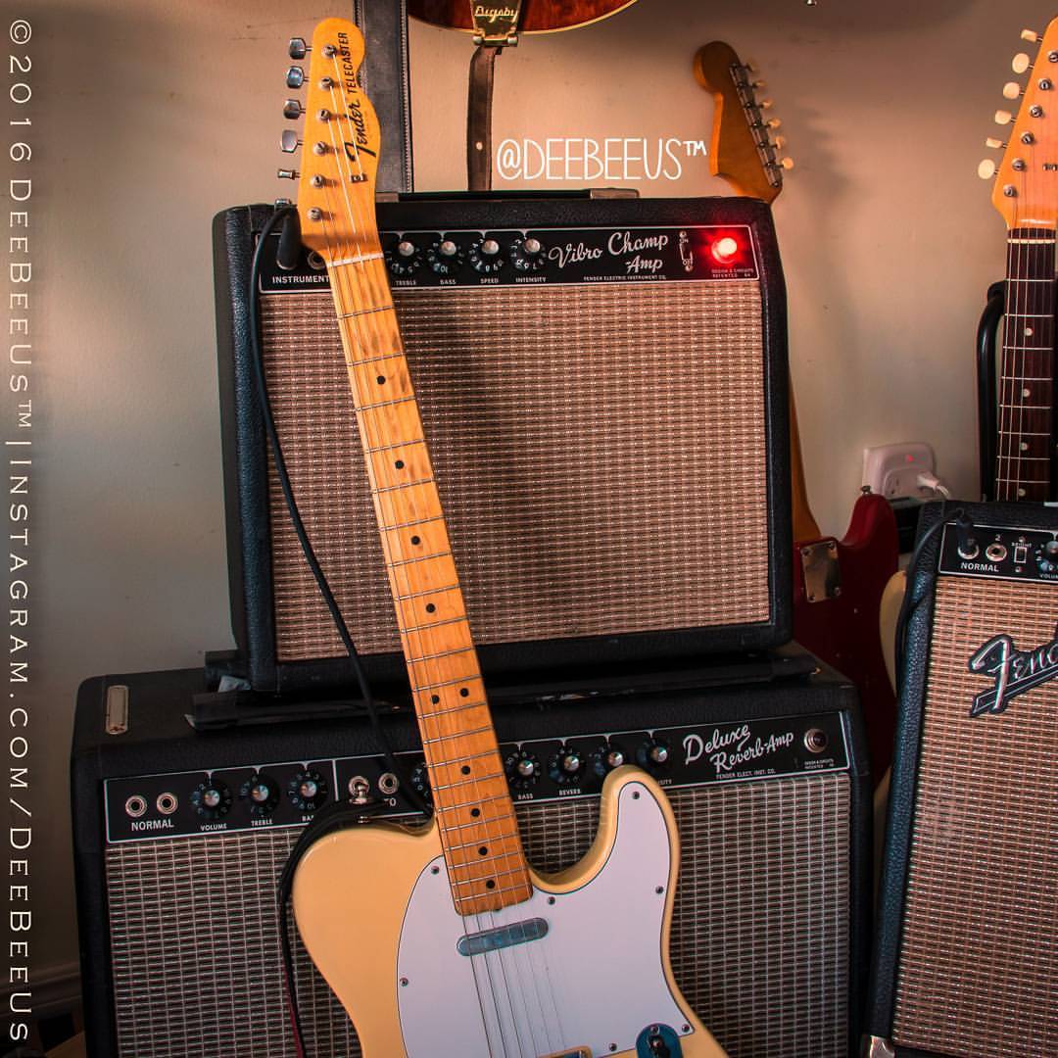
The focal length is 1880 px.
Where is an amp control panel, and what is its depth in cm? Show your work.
Pixel: (523, 777)
Opposite edges: (110, 808), (845, 740)
Span in pixels = sqrt((845 - 110)^2 + (808 - 740)^2) = 738 px
Physical span ≈ 54.4 cm
Depth = focal length * physical span / span in pixels = 1880 * 54.4 / 738 = 138.6 cm
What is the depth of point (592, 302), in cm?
138.8
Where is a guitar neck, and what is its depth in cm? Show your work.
Pixel: (428, 597)
Opposite edges: (355, 253), (492, 909)
Span in pixels = sqrt((492 - 355)^2 + (909 - 253)^2) = 670 px
Physical span ≈ 47.5 cm
Depth = focal length * physical span / span in pixels = 1880 * 47.5 / 670 = 133.3 cm
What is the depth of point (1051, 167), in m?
1.62
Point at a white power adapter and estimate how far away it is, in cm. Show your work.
Pixel: (902, 471)
Opposite edges: (863, 464), (942, 481)
Span in pixels = sqrt((942 - 863)^2 + (481 - 464)^2) = 81 px
Physical span ≈ 8.5 cm
Depth = focal length * physical span / span in pixels = 1880 * 8.5 / 81 = 197.3 cm
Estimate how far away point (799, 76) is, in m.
1.85
